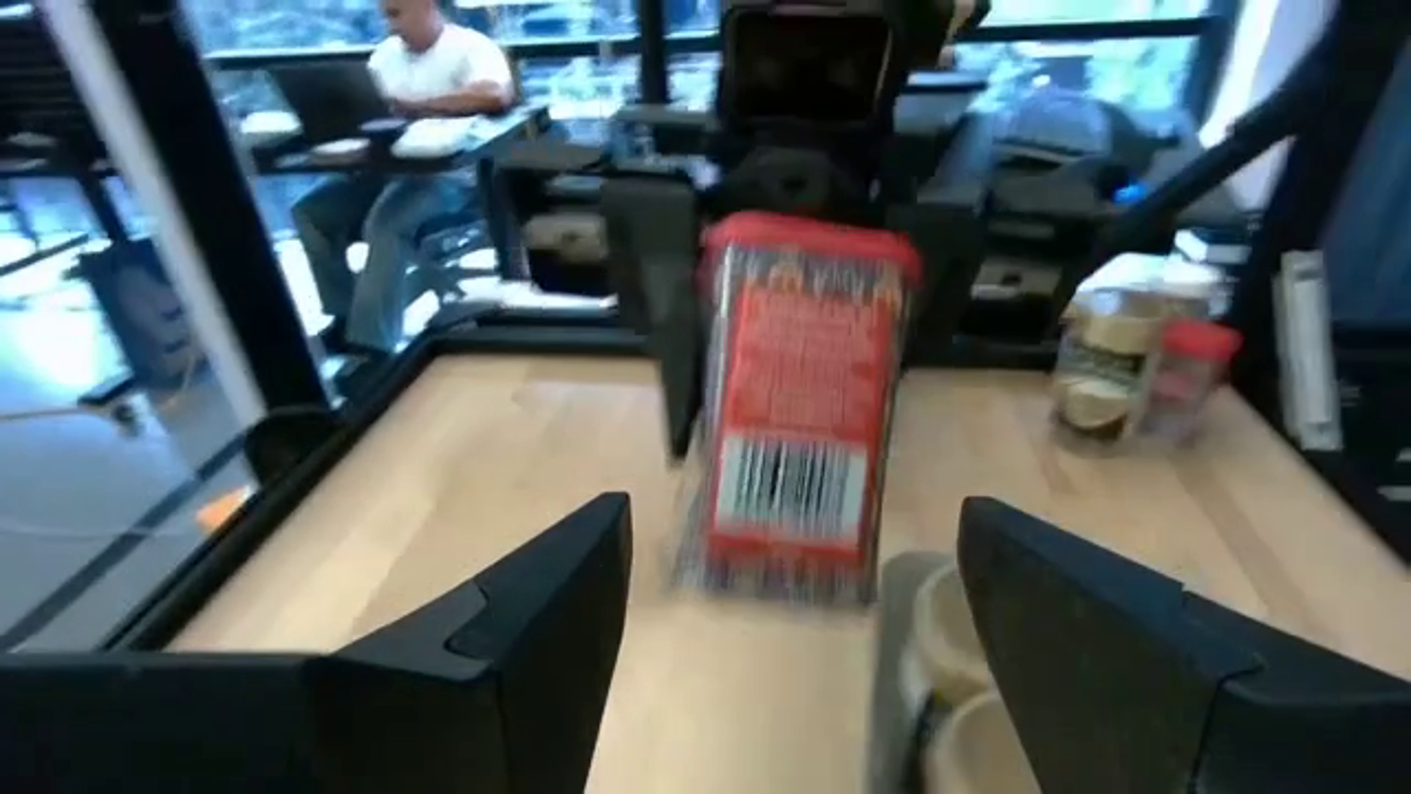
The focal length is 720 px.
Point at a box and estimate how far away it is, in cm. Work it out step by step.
Position in the image: (799, 409)
Edge pixels: (768, 591), (817, 222)
Span in the image = √((817 − 768)² + (591 − 222)²) = 372 px
Physical span ≈ 7.7 cm
Distance = focal length × physical span ÷ span in the image = 720 × 7.7 ÷ 372 = 14.9 cm
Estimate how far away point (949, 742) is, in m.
0.21
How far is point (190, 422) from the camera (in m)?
2.28
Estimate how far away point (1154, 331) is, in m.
0.47
